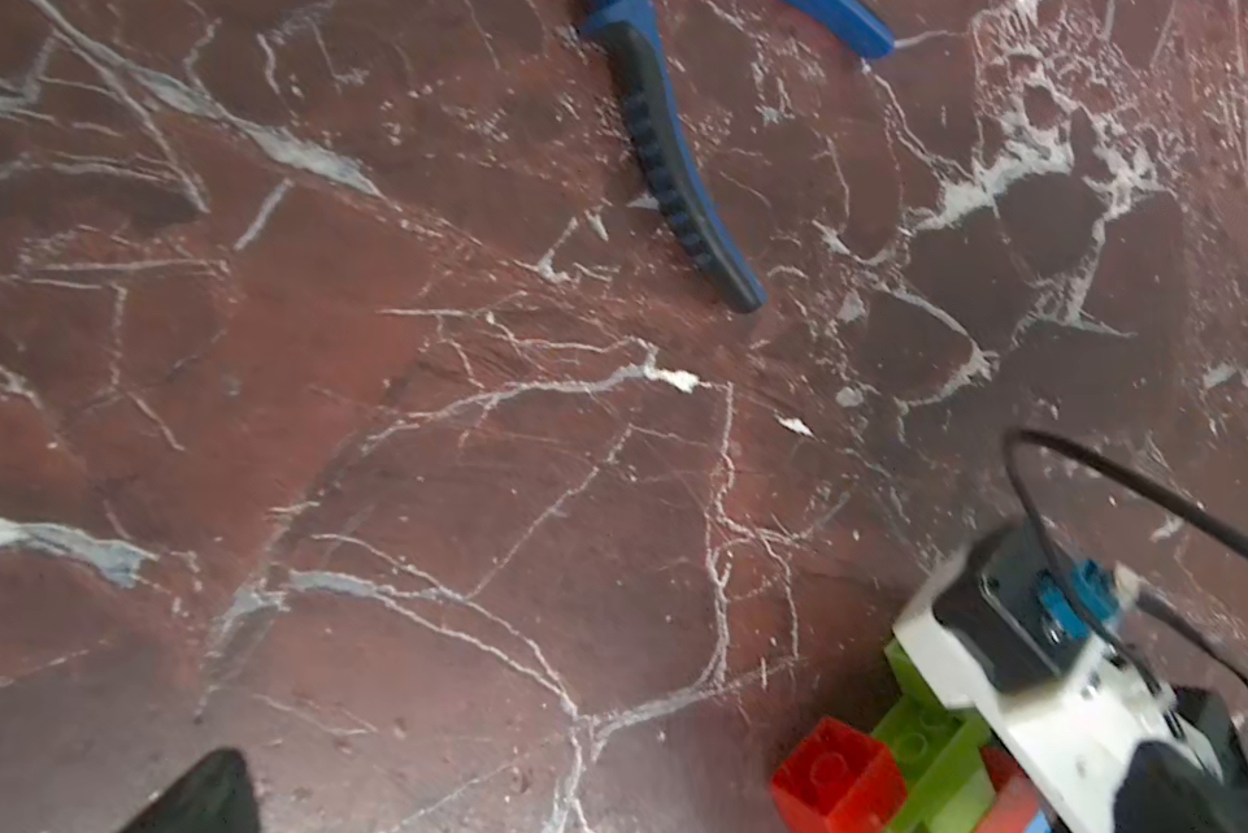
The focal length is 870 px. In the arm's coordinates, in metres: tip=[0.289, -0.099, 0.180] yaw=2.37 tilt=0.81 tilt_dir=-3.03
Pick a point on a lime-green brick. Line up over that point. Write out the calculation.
Lime-green brick: at (935, 741)
Spot straight below the gripper: (338, 561)
Offset right in the picture ~ 0.189 m
Offset up in the picture ~ -0.068 m
Picture right, in the arm's axes = (cos(yaw), sin(yaw)) = (cos(2.37), sin(2.37)) = (-0.717, 0.697)
Picture up, in the arm's axes = (-sin(yaw), cos(yaw)) = (-0.697, -0.717)
Move = offset right * picture right + offset up * picture up = 0.189 * (-0.717, 0.697) + (-0.068) * (-0.697, -0.717) = (-0.088, 0.180) m
Target = tip + move = (0.289, -0.099) + (-0.088, 0.180) = (0.201, 0.081) m
Length of the move = sqrt((-0.088)**2 + 0.180**2) = 0.200 m
Lined up to begin with (within 0.02 m)? 0.200 >= 0.02, so no
